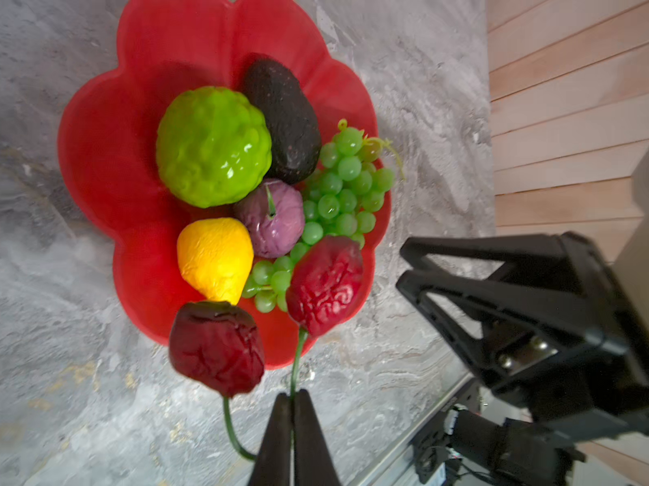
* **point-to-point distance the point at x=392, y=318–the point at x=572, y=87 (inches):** 20.8
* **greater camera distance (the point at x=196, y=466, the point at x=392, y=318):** point at x=392, y=318
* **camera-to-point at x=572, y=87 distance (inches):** 21.8
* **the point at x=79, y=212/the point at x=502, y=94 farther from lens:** point at x=502, y=94
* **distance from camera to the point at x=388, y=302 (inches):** 14.5
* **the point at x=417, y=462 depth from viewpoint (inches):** 16.1
